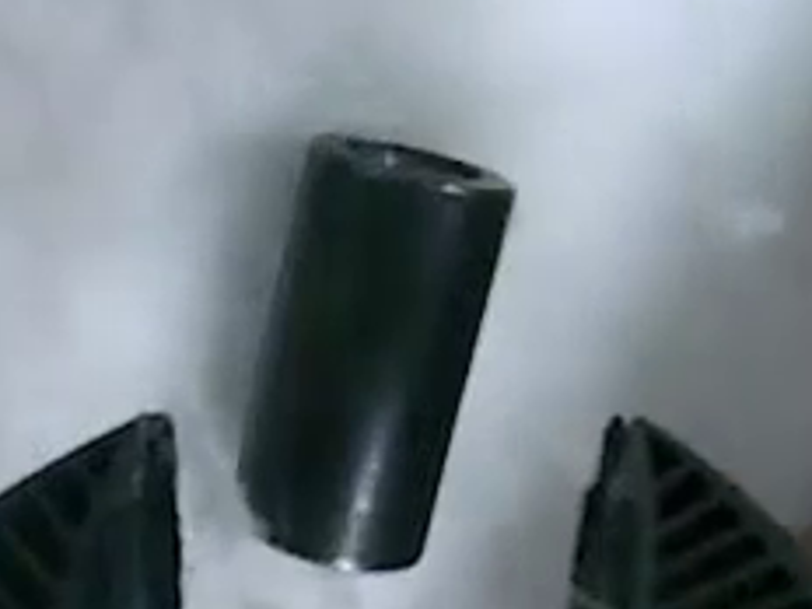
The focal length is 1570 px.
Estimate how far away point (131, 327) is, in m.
0.15
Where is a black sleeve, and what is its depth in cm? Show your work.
Position in the image: (376, 348)
Endpoints: (268, 331), (465, 381)
Apparent size = √((465 − 268)² + (381 − 331)²) = 203 px
Actual size ≈ 1.8 cm
Distance from the camera = focal length × actual size / apparent size = 1570 × 1.8 / 203 = 13.9 cm
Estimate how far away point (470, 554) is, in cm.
15.6
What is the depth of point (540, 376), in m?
0.15
